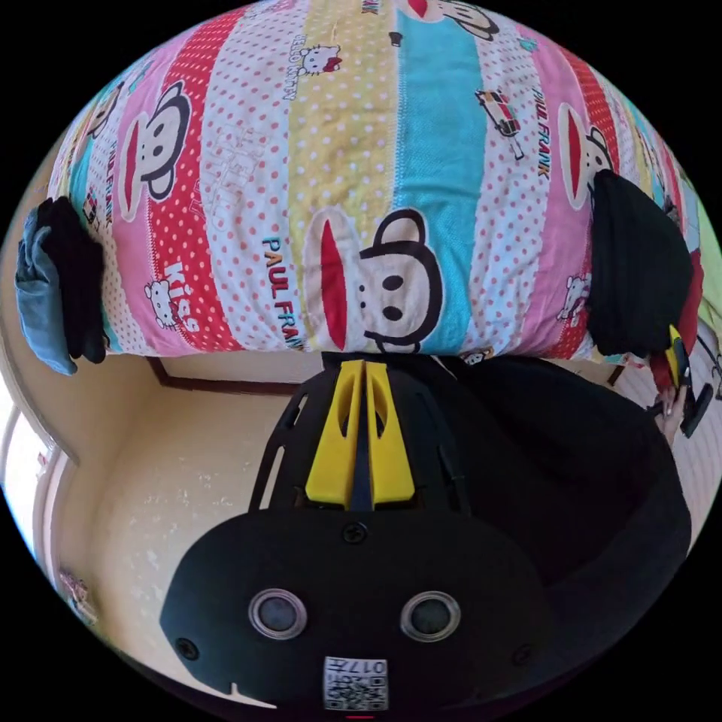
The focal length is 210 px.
Give the depth of pixel (319, 214) relative to the camera. Answer in a sentence.
Answer:
The distance from the camera to pixel (319, 214) comes out to 19.8 cm.
Give the depth of pixel (375, 347) relative to the camera. Answer in a sentence.
Answer:
The distance from the camera to pixel (375, 347) comes out to 31.3 cm.
Give the depth of pixel (287, 385) relative to the camera. Answer in a sentence.
Answer:
The distance from the camera to pixel (287, 385) comes out to 129.4 cm.
